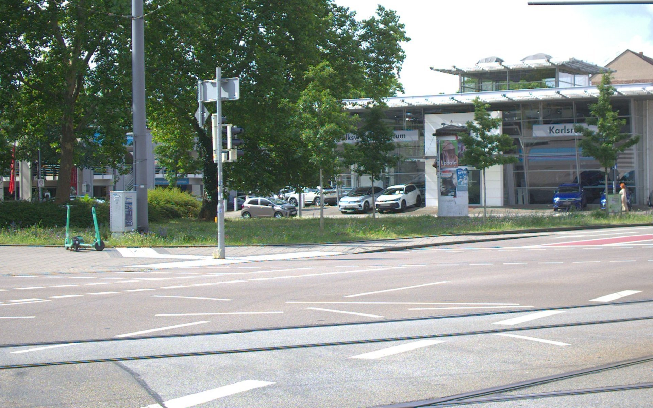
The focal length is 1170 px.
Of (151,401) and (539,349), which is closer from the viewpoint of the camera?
(151,401)

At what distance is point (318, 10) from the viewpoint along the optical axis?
1921 inches

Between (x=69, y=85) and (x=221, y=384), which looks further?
(x=69, y=85)

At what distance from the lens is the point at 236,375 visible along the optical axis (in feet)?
30.8

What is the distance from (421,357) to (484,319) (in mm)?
3263

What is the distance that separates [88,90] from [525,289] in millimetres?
34565

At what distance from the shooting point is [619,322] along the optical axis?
12955 mm

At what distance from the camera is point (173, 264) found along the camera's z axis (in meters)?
26.0

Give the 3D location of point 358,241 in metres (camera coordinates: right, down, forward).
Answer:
(0.99, 1.18, 33.38)

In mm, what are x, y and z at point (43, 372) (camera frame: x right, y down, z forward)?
(-2358, 1445, 9793)

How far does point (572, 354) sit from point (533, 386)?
177cm

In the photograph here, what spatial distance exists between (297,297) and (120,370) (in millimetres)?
6470

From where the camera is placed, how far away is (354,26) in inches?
2146

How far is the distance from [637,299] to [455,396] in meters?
7.86

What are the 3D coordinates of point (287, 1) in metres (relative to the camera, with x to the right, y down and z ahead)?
(-1.57, -8.31, 49.24)

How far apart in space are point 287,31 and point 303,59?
369 cm

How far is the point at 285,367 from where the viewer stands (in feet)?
32.3

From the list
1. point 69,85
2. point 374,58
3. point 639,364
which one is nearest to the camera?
point 639,364

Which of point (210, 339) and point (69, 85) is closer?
point (210, 339)

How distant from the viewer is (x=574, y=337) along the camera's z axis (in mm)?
11549

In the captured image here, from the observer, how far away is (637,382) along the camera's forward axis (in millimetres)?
8946

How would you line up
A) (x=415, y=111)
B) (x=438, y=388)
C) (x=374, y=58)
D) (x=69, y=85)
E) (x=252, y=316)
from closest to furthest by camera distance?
1. (x=438, y=388)
2. (x=252, y=316)
3. (x=69, y=85)
4. (x=374, y=58)
5. (x=415, y=111)

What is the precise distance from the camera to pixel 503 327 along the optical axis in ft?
41.6
